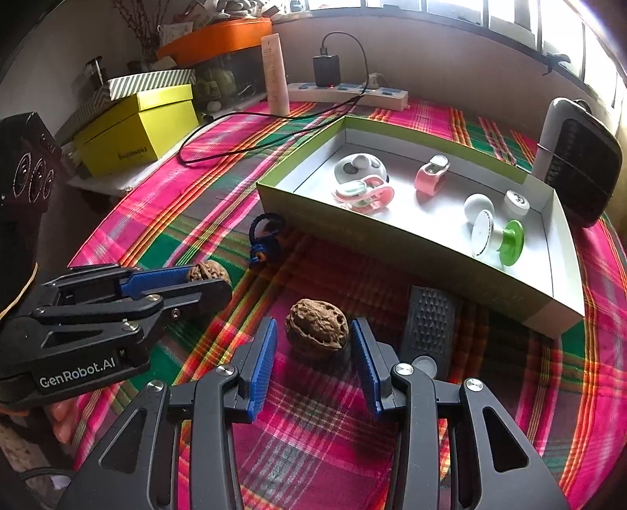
Q1. How much distance separates the camera from the pink clip near (431, 177)?
A. 69 centimetres B. 17 centimetres C. 34 centimetres D. 139 centimetres
A1. B

Q2. Work out whether the green-edged box near (431, 251) or the spot at pixel (228, 219) is the more distant one.
A. the spot at pixel (228, 219) B. the green-edged box near (431, 251)
A2. A

Q3. distance from camera to the spot at pixel (218, 275)?
A. 14 centimetres B. 7 centimetres
A3. A

Q4. Camera distance of the spot at pixel (495, 248)?
A. 25 centimetres B. 13 centimetres
A4. B

Q5. Camera-to-white-and-green knob near (497, 237) range?
A. 7 centimetres B. 3 centimetres C. 12 centimetres D. 2 centimetres
A5. C

Q6. Of the spot at pixel (193, 403) and the spot at pixel (487, 99), which sits deeper in the scene?
A. the spot at pixel (193, 403) B. the spot at pixel (487, 99)
A6. B

Q7. Work out how far the spot at pixel (121, 191) is from the camera's viewpoint.
A. 57 centimetres B. 28 centimetres
A7. B

